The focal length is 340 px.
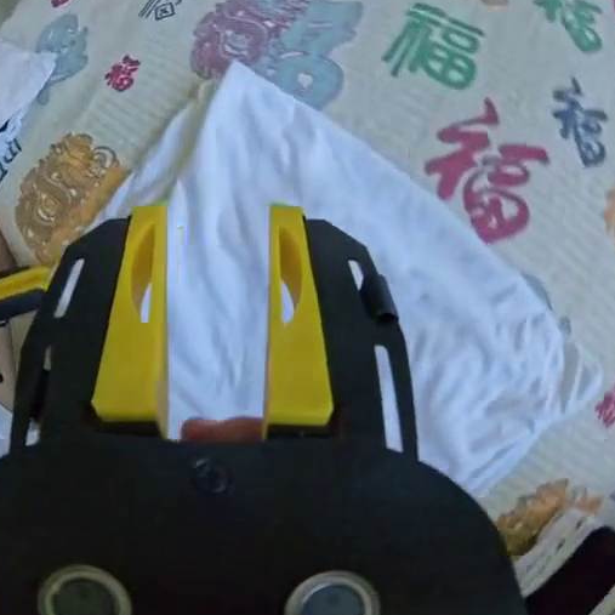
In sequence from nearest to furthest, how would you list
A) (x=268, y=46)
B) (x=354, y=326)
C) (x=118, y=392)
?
(x=118, y=392)
(x=354, y=326)
(x=268, y=46)

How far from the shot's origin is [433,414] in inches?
9.56

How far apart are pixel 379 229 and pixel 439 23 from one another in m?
0.18

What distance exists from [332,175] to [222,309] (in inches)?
4.94

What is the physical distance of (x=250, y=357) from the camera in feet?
0.81

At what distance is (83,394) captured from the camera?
59 mm

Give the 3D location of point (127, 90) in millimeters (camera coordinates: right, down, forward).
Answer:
(-156, -192, 232)

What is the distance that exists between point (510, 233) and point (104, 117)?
35.1 centimetres

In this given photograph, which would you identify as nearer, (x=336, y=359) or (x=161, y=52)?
(x=336, y=359)

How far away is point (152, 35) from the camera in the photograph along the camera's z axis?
0.732 ft

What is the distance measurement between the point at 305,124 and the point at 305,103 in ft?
0.06

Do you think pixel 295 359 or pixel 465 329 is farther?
pixel 465 329

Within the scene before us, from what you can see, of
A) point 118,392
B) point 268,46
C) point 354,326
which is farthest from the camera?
point 268,46

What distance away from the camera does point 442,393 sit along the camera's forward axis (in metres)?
0.24

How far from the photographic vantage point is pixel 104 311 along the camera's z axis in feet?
0.23

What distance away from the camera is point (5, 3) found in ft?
1.79

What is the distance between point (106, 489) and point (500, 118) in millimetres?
295

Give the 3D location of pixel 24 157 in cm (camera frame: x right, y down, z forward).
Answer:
(-28.7, -14.2, 24.1)

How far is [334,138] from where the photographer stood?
22.6 centimetres

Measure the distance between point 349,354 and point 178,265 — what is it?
0.20 m

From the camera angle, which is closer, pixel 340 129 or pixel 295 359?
pixel 295 359

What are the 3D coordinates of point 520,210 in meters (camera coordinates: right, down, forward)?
(0.158, -0.058, 0.222)

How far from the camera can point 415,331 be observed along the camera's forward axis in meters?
0.24
